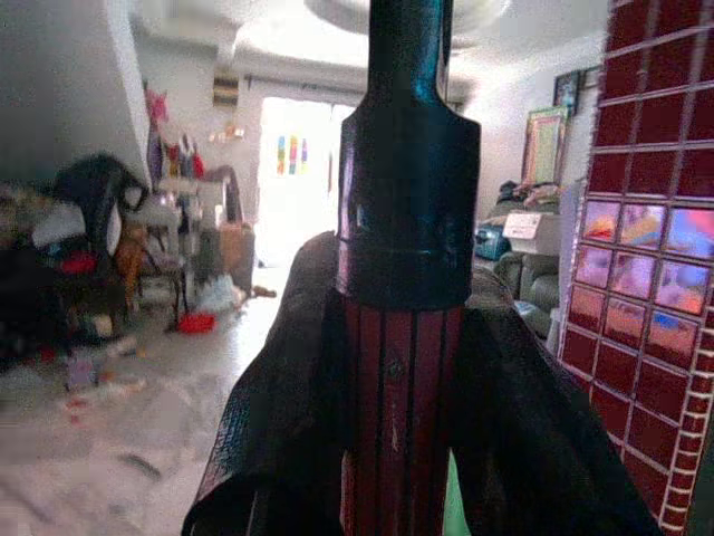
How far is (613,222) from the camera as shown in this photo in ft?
1.593

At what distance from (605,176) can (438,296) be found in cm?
50.8

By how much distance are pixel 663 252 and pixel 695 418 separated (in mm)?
151

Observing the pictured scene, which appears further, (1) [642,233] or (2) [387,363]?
(1) [642,233]

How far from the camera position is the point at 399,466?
0.253 feet

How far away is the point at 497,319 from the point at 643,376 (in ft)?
1.548

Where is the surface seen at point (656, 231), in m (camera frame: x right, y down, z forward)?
(0.284, -0.035, 0.436)

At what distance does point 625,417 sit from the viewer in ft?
1.559

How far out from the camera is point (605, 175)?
0.494 metres

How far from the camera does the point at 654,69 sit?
0.434 metres

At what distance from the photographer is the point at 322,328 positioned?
0.070 metres

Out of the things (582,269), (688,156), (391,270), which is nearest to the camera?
(391,270)

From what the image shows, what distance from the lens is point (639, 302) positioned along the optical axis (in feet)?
1.503

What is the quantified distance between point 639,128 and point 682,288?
0.161 meters

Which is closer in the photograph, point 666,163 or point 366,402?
point 366,402

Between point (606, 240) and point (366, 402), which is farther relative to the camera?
point (606, 240)

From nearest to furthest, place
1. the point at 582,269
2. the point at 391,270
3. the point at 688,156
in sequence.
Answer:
the point at 391,270
the point at 688,156
the point at 582,269

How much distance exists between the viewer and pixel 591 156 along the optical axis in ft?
1.676

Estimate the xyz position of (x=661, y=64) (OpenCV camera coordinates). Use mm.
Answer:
(283, -192, 428)

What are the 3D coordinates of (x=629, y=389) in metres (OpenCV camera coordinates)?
(0.278, 0.124, 0.469)

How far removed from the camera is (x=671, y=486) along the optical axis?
429mm

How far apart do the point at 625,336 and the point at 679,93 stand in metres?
0.239
